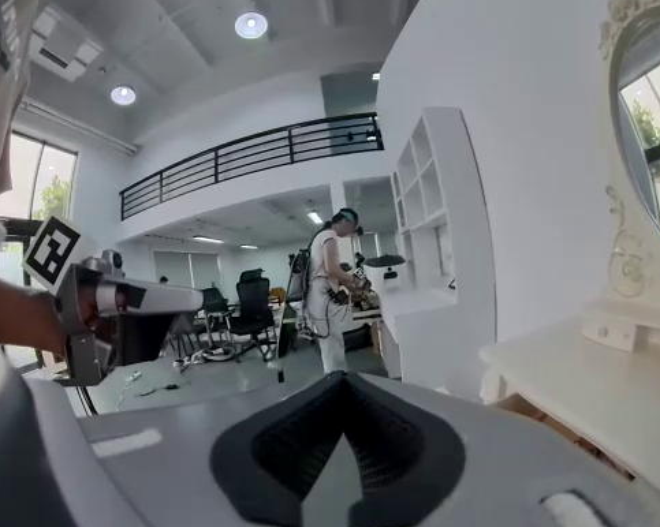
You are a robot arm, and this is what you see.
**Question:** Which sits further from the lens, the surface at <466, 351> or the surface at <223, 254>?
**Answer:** surface at <223, 254>

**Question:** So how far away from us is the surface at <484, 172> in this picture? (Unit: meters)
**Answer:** 0.9

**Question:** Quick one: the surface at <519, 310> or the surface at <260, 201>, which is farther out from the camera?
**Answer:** surface at <260, 201>

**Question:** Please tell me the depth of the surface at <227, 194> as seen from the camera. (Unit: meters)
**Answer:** 3.2

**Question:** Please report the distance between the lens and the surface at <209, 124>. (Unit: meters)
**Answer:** 3.3

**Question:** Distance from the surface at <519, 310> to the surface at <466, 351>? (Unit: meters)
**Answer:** 0.4

